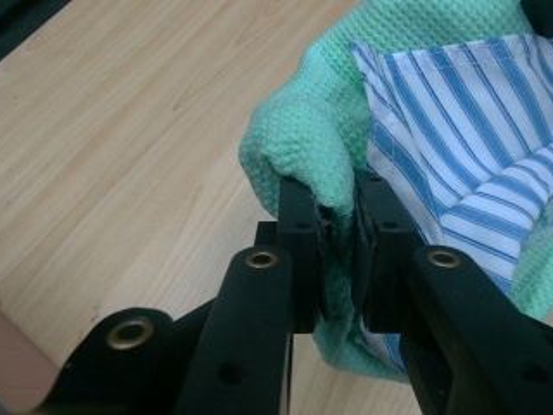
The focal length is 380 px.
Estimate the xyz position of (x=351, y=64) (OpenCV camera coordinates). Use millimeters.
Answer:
(23, -44, 114)

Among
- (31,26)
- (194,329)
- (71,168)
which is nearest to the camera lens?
(194,329)

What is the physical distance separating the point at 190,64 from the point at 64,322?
0.210 metres

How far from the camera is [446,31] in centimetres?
10.9

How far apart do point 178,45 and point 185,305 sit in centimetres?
21.8

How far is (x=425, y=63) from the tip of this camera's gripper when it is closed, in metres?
0.054

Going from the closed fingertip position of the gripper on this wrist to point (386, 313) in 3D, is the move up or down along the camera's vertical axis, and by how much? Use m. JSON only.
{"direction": "down", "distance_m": 0.021}

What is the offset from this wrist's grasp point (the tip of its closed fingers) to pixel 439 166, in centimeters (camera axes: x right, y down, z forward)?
(3.2, -1.4, 0.1)

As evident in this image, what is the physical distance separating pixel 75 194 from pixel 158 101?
0.093m

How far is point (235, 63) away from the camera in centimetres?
30.4

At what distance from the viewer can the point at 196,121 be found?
11.27 inches

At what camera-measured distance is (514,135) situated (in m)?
0.111

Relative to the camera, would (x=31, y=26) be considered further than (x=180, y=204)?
Yes

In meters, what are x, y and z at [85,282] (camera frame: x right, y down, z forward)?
(-0.122, 0.048, 0.249)

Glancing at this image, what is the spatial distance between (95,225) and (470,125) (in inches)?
9.51

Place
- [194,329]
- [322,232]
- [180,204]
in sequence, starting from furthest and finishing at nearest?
[180,204] → [322,232] → [194,329]

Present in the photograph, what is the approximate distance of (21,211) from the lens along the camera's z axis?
28.1 centimetres

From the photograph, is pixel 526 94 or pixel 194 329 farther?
pixel 526 94

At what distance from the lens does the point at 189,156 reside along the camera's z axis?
0.901ft

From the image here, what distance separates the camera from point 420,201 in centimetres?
10.6

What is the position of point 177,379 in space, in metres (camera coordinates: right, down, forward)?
(-0.016, 0.028, 0.062)

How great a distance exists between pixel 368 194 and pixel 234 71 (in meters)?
0.239

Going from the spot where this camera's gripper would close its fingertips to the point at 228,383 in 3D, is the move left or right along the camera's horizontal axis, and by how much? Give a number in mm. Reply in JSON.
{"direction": "left", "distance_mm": 25}

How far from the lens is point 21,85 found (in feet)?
1.107

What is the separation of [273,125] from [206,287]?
0.517 ft

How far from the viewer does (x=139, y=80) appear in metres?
0.315

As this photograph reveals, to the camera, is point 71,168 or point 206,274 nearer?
point 206,274
